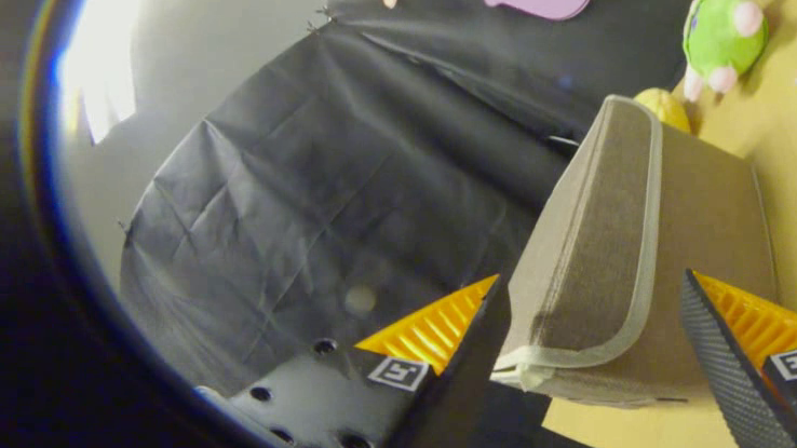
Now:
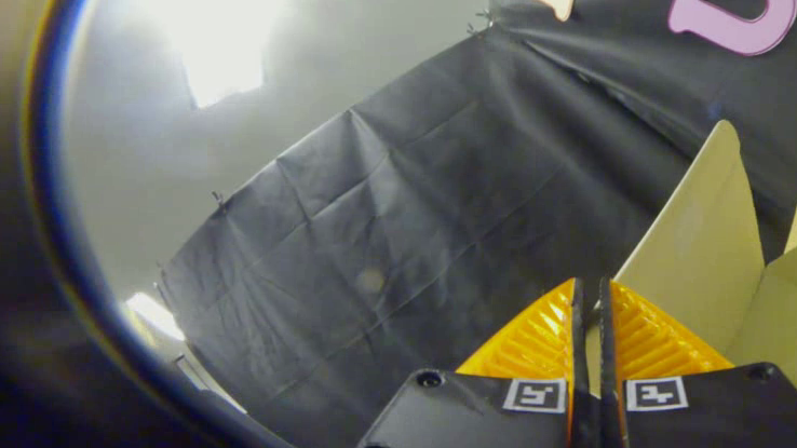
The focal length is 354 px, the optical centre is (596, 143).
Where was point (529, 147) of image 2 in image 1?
[364, 132]
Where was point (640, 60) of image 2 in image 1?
[463, 37]
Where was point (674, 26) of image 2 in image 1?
[489, 1]
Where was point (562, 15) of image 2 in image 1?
[390, 3]
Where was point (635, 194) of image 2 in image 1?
[468, 164]
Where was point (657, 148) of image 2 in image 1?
[486, 118]
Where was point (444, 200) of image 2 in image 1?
[296, 193]
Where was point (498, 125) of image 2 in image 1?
[335, 115]
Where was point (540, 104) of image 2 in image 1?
[372, 90]
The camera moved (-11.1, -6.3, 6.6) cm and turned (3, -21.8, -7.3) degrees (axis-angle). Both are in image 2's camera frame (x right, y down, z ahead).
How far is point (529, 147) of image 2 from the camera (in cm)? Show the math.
Same point in image 1: (364, 132)
Lens distortion: too large to triangulate
Depth by eye: about 105.2 cm
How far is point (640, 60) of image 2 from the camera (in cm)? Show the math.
Same point in image 1: (463, 37)
Lens distortion: too large to triangulate
Depth by eye: about 107.4 cm
